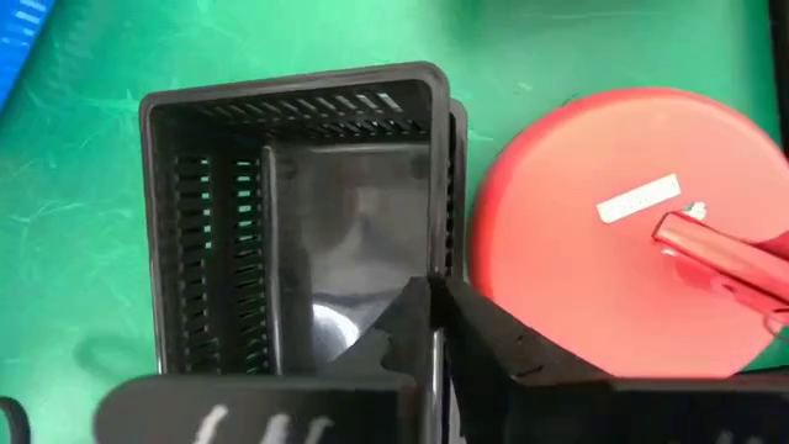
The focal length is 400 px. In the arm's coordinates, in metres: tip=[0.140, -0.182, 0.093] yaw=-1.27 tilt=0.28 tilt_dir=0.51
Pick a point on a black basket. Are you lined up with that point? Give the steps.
Black basket: pixel (305, 165)
Spot straight below the gripper: (428, 247)
Offset right in the image ≈ -0.064 m
Offset up in the image ≈ 0.041 m
Image right, in the arm's axes = (cos(yaw), sin(yaw)) = (cos(-1.27), sin(-1.27)) = (0.296, -0.955)
Image up, in the arm's axes = (-sin(yaw), cos(yaw)) = (0.955, 0.296)
Move = offset right × image right + offset up × image up = -0.064 × (0.296, -0.955) + 0.041 × (0.955, 0.296) = (0.020, 0.073) m
Target = tip + move = (0.140, -0.182) + (0.020, 0.073) = (0.160, -0.109) m
Distance to move = √(0.020² + 0.073²) = 0.076 m
Lined up (within 0.02 m)? 0.076 ≥ 0.02, so no
